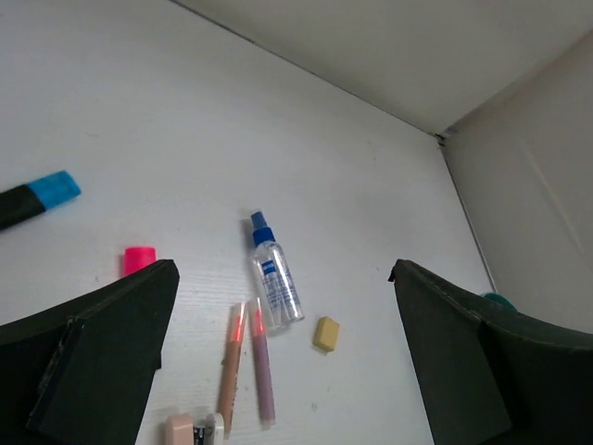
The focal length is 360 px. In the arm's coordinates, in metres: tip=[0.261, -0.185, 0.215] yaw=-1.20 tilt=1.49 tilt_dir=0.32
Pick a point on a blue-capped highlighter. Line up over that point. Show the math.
Blue-capped highlighter: pixel (25, 201)
Spot straight below the gripper: (143, 365)
Gap right in the picture ~ -0.119 m
Gap up in the picture ~ 0.103 m
Picture right, in the arm's axes = (cos(yaw), sin(yaw)) = (cos(-1.20), sin(-1.20)) = (0.362, -0.932)
Picture up, in the arm's axes = (-sin(yaw), cos(yaw)) = (0.932, 0.362)
Move = gap right * picture right + gap up * picture up = -0.119 * (0.362, -0.932) + 0.103 * (0.932, 0.362) = (0.053, 0.148) m
New position = tip + move = (0.261, -0.185) + (0.053, 0.148) = (0.314, -0.037) m
Distance to move = sqrt(0.053**2 + 0.148**2) = 0.157 m
Lined up before the move (within 0.02 m)? 0.157 >= 0.02, so no
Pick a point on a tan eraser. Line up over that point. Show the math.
Tan eraser: pixel (180, 425)
Spot straight below the gripper: (143, 365)
Gap right in the picture ~ 0.031 m
Gap up in the picture ~ -0.043 m
Picture right, in the arm's axes = (cos(yaw), sin(yaw)) = (cos(-1.20), sin(-1.20)) = (0.362, -0.932)
Picture up, in the arm's axes = (-sin(yaw), cos(yaw)) = (0.932, 0.362)
Move = gap right * picture right + gap up * picture up = 0.031 * (0.362, -0.932) + (-0.043) * (0.932, 0.362) = (-0.029, -0.044) m
New position = tip + move = (0.261, -0.185) + (-0.029, -0.044) = (0.232, -0.229) m
Distance to move = sqrt((-0.029)**2 + (-0.044)**2) = 0.053 m
Lined up before the move (within 0.02 m)? 0.053 >= 0.02, so no
